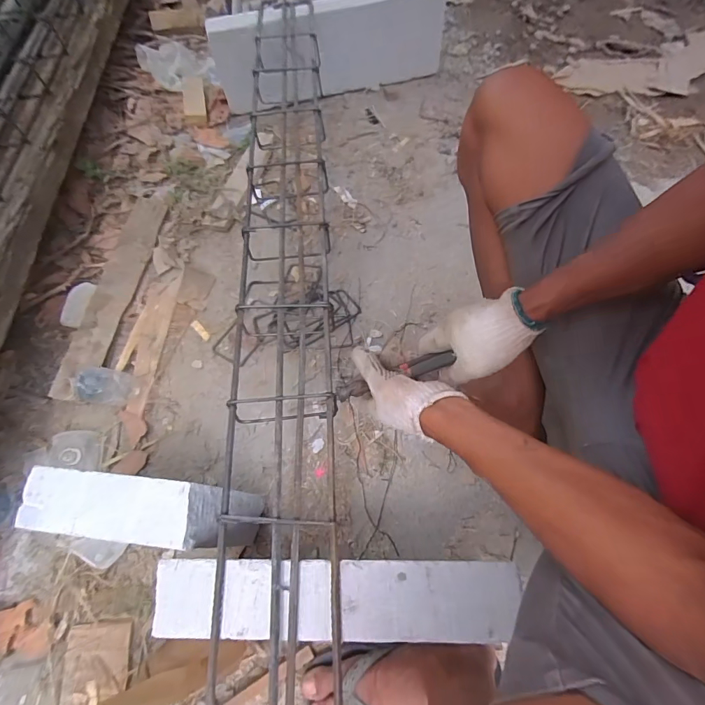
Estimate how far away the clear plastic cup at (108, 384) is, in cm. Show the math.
Edges: (71, 383), (137, 389)
Actual size ≈ 11.6 cm
Size in pixels = √((137 - 71)² + (389 - 383)²) = 66 px
Focal length ≈ 420 px
Depth = focal length · actual size / size in pixels = 420 · 11.6 / 66 = 73.8 cm
